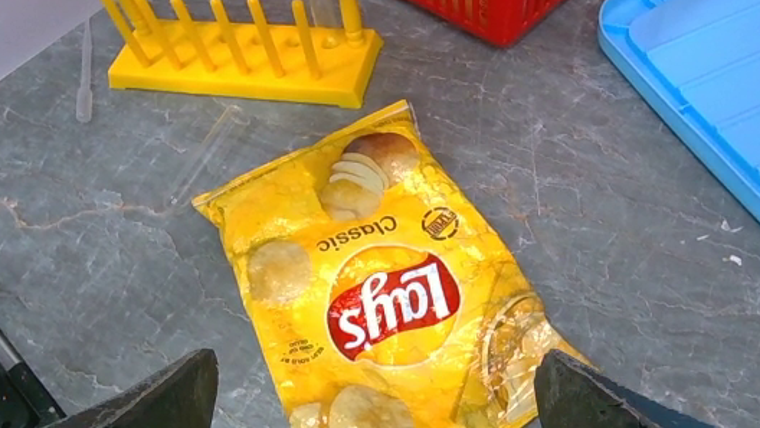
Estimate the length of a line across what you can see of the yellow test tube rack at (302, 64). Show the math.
True span ≈ 20.5 cm
Edges: (117, 28), (364, 28)
Span in the image = 364 - 117 = 247 px
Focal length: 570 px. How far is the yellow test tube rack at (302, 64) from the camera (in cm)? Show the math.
Depth = focal length * true span / span in the image = 570 * 20.5 / 247 = 47.3 cm
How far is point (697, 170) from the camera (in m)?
0.38
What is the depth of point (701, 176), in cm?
37.9
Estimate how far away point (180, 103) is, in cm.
48.3
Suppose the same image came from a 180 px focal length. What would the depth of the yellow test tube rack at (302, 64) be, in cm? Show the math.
Depth = focal length * true span / span in the image = 180 * 20.5 / 247 = 14.9 cm
